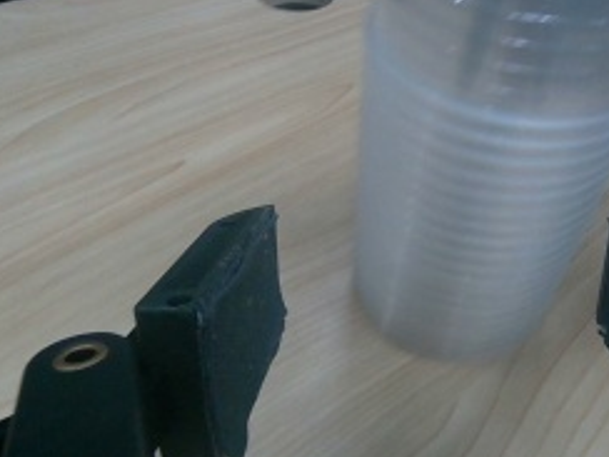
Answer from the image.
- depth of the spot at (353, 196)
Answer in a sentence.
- I'd say 23.0 centimeters.
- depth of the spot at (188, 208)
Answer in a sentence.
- I'd say 22.9 centimeters.
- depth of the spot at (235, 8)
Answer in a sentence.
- I'd say 34.8 centimeters.
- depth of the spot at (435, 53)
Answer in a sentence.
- I'd say 10.2 centimeters.
